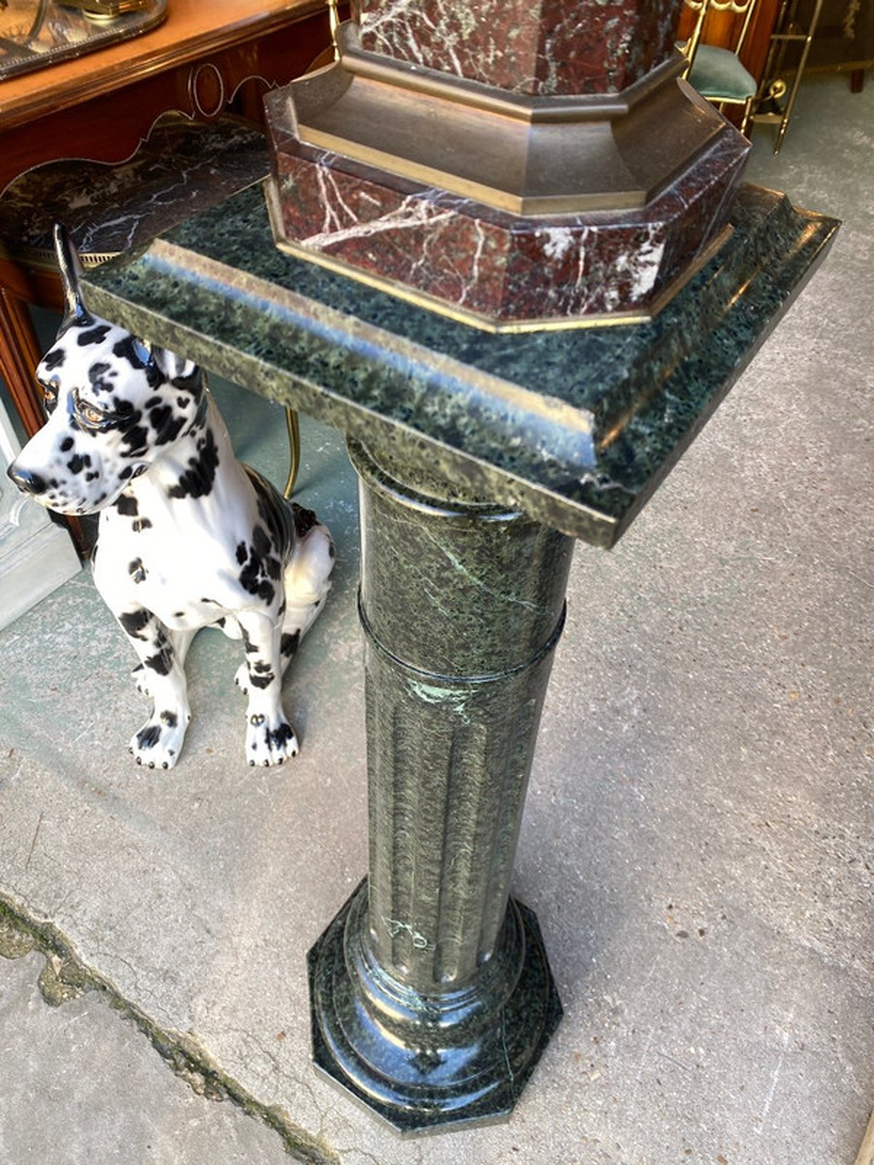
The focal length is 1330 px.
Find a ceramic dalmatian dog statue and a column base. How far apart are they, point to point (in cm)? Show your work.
Ceramic dalmatian dog statue: pixel (171, 520), depth ≈ 176.3 cm
Column base: pixel (430, 1030), depth ≈ 172.4 cm
Offset across the image ≈ 74.4 cm
Depth offset = 176.3 − 172.4 = 3.9 cm
Total distance = √(offset across the image² + depth offset²) = √(74.4² + 3.9²) = 74.5 cm
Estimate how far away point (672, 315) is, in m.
1.045
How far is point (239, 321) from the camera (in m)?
1.063
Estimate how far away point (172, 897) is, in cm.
197.9
